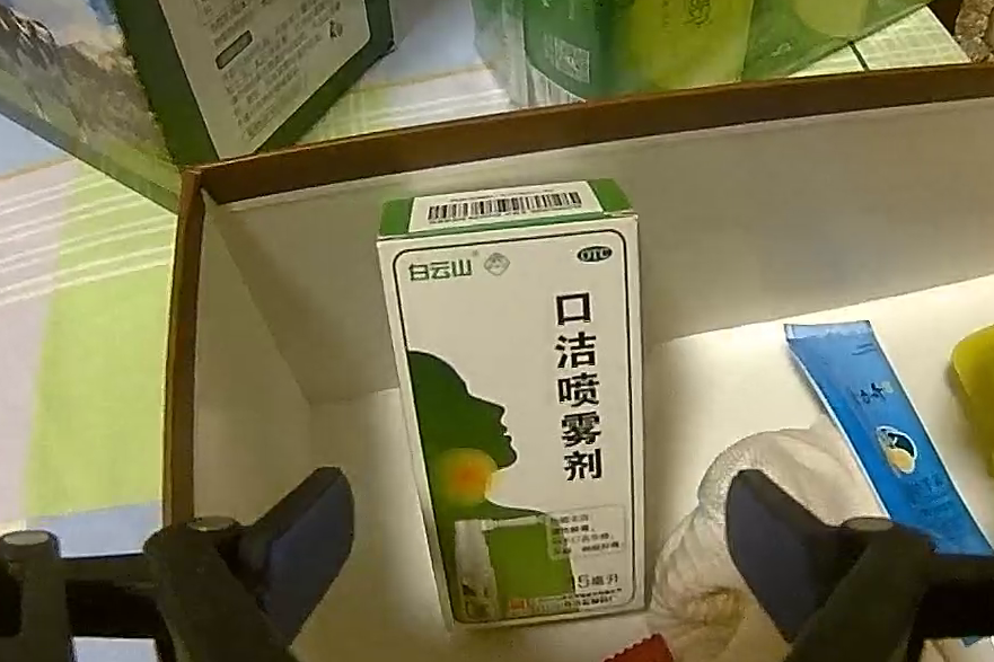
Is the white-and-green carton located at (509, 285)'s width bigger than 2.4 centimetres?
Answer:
Yes.
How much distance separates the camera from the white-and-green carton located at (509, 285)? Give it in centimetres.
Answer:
17.9
